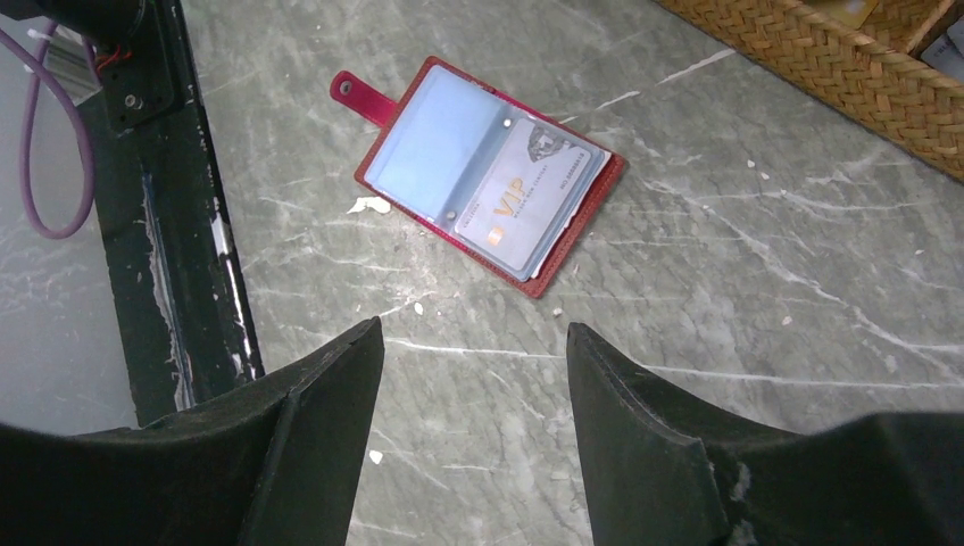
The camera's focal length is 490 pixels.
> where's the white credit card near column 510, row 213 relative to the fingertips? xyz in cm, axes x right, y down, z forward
1.9, -5.5, 16.6
